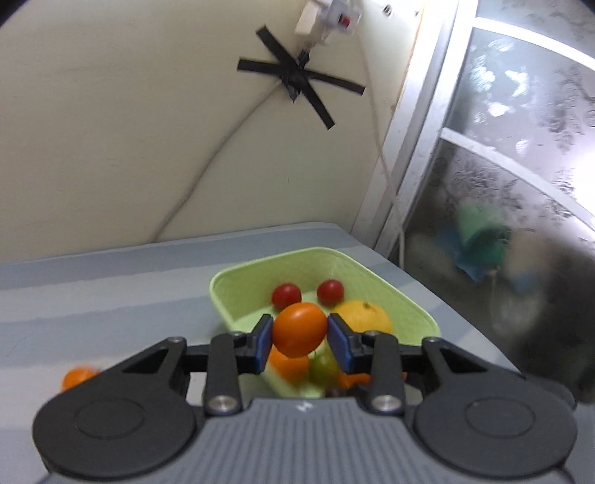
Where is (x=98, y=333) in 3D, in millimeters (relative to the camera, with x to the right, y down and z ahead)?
(-183, 69, 196)

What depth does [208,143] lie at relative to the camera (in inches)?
12.93

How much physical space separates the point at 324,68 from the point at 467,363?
1.388 ft

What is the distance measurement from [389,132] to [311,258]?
36.0 cm

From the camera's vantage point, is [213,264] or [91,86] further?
[213,264]

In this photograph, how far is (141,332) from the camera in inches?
8.50

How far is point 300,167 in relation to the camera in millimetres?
441

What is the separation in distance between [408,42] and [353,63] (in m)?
0.166

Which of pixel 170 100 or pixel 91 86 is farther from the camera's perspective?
pixel 170 100

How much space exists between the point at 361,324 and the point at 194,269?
20.9cm

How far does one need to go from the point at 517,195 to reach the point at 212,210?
0.513m

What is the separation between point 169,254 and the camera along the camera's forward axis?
0.335 meters

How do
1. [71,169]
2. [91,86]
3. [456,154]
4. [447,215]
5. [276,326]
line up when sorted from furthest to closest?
[447,215] → [456,154] → [71,169] → [91,86] → [276,326]

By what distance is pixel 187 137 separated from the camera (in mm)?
306

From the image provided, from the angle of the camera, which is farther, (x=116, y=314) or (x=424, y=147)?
(x=424, y=147)

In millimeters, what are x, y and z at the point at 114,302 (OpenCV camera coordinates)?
(-190, 46, 235)

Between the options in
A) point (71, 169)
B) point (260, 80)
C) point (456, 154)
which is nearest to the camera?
point (71, 169)

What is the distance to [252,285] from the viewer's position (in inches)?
10.39

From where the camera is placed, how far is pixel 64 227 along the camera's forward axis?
0.255 m

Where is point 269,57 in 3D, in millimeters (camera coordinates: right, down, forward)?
(-41, -263, 298)

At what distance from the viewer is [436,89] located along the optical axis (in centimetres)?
44.0

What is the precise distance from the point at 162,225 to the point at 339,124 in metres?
0.325

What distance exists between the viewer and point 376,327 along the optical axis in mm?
216
